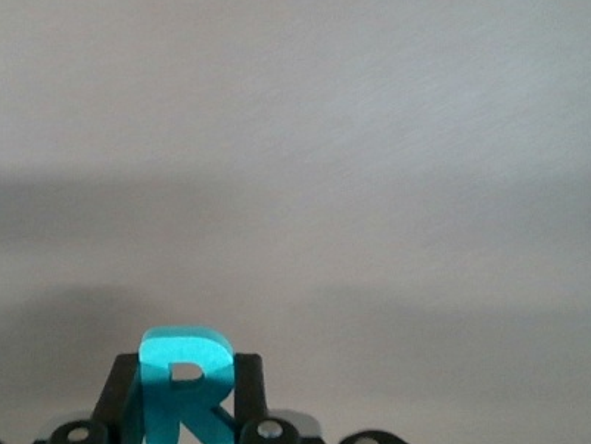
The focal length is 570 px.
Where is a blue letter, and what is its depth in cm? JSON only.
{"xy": [171, 401], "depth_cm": 14.8}
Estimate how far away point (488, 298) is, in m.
0.255
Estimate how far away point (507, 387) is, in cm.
25.7
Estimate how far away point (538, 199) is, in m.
0.254
